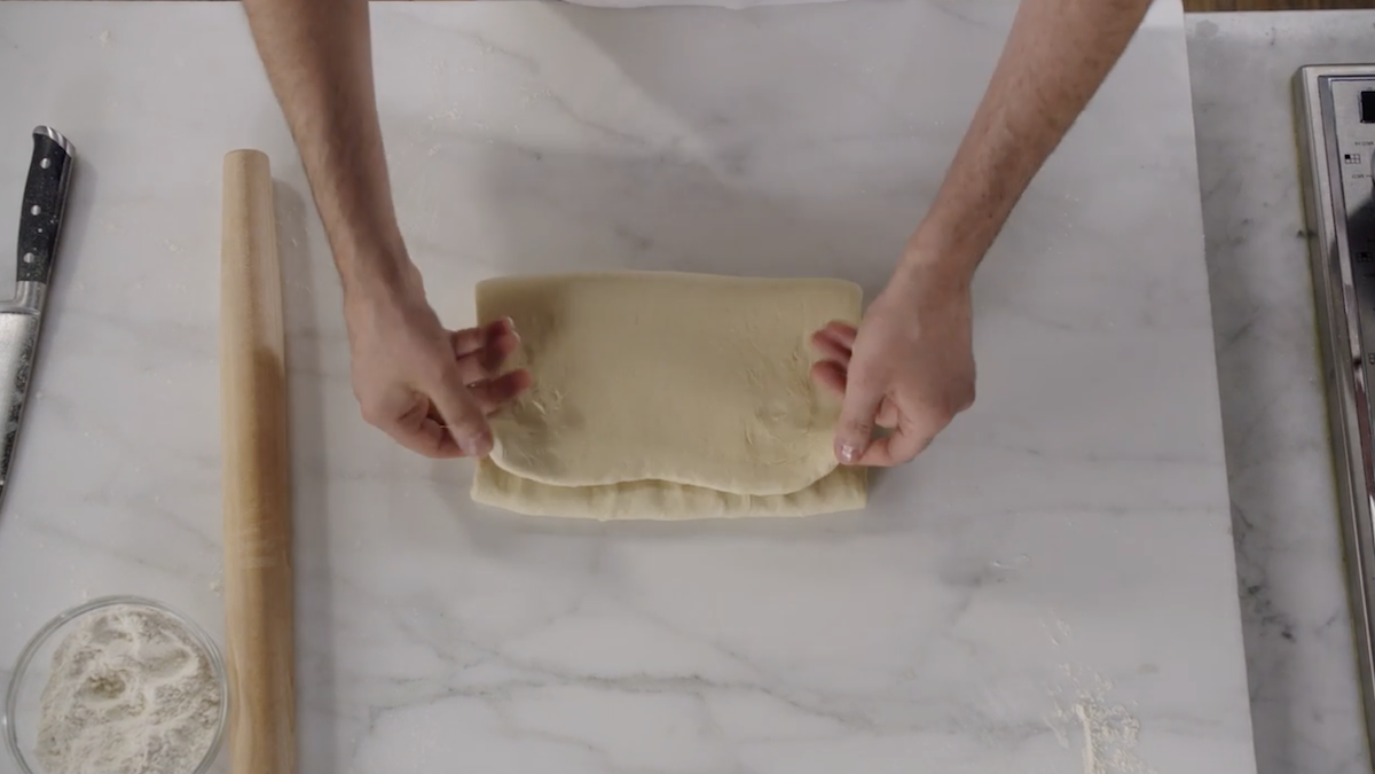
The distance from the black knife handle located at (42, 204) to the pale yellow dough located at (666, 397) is 50.3 cm.
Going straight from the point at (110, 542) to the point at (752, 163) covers 56.7 cm.
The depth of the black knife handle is 104.0 cm.
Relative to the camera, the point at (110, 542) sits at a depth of 101.8 cm.
